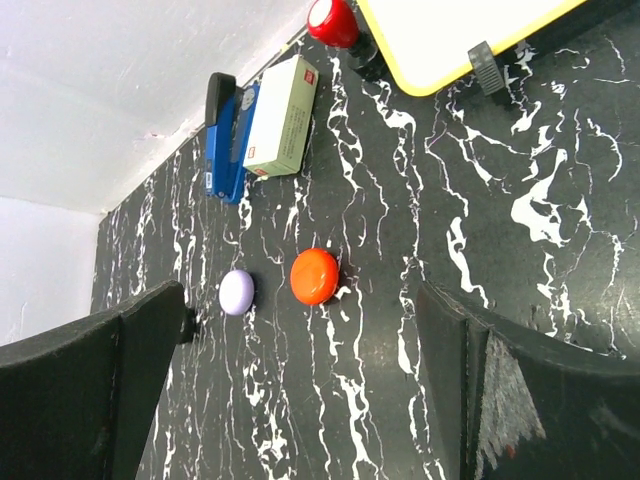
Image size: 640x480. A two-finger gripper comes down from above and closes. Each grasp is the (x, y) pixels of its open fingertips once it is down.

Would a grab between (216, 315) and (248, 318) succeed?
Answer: No

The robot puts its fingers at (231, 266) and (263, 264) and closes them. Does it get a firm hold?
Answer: No

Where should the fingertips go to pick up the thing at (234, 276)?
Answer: [[238, 325], [246, 262]]

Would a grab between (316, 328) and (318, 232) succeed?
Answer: Yes

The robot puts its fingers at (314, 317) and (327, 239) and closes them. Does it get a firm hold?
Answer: Yes

